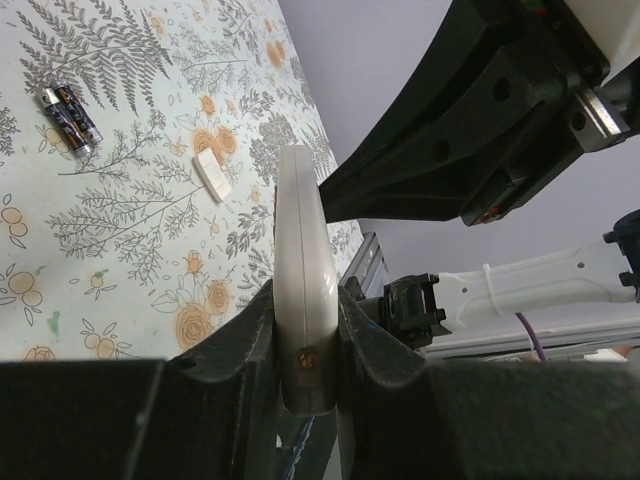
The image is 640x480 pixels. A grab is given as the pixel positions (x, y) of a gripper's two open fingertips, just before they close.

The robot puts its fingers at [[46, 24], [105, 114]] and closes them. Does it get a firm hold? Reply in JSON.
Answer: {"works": false, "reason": "misses"}

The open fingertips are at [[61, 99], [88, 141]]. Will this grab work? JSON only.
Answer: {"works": false, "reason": "too_narrow"}

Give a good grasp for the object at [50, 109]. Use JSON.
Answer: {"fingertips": [[42, 132], [92, 113]]}

